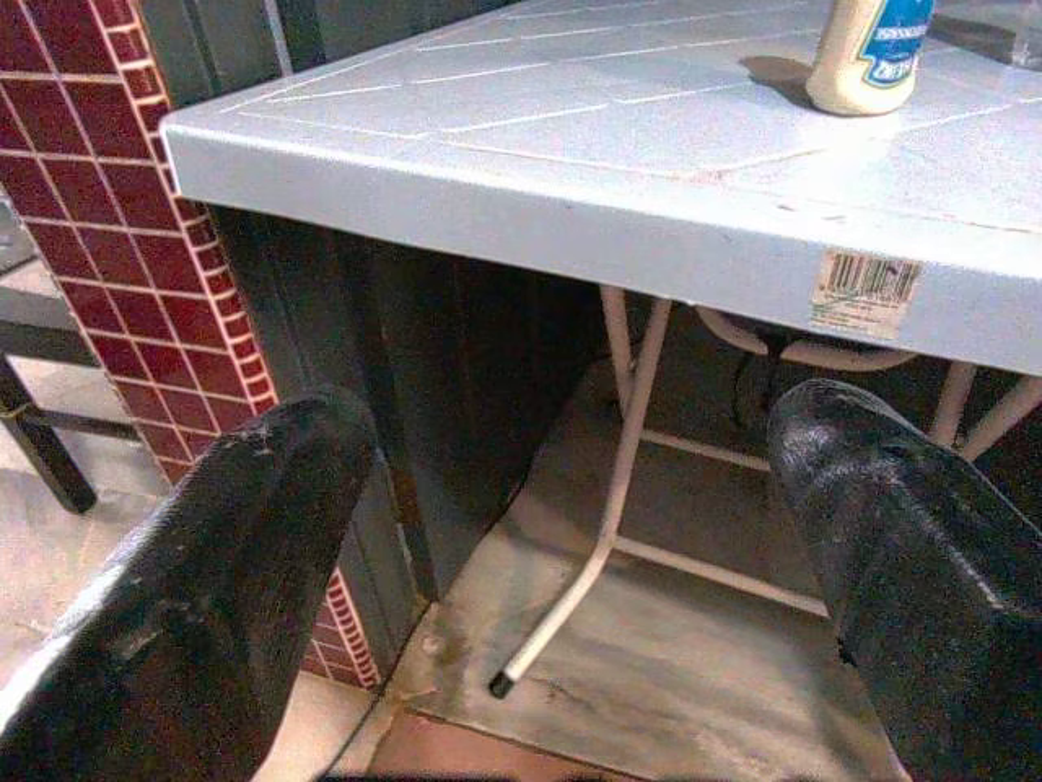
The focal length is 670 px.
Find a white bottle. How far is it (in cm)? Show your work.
Position in the image: (870, 44)
Edge pixels: (822, 42), (915, 64)
Span in pixels = √((915 - 822)² + (64 - 42)²) = 96 px
Actual span ≈ 5.0 cm
Depth = focal length × actual span / span in pixels = 670 × 5.0 / 96 = 34.9 cm
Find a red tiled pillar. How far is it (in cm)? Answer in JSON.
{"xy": [132, 251], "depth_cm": 45.4}
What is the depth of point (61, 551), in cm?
103.0
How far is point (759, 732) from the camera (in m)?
0.81
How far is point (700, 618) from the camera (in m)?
0.91
